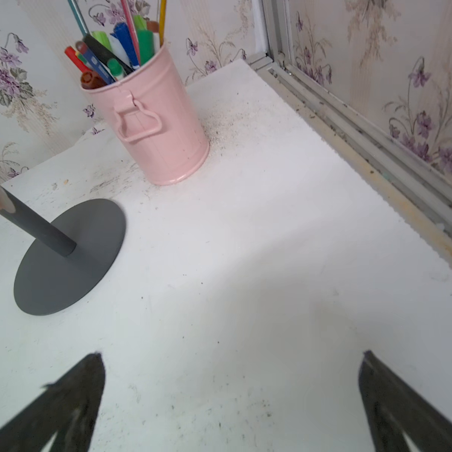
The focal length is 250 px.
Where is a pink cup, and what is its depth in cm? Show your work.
Position in the image: (145, 107)
Edge pixels: (121, 141), (191, 103)
Apparent size = sqrt((191 - 121)^2 + (141 - 103)^2) = 80 px
Real size: about 8.3 cm
Depth = focal length * real size / apparent size = 250 * 8.3 / 80 = 25.9 cm
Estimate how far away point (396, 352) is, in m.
0.152
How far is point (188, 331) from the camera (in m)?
0.199
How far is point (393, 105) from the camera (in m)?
0.287
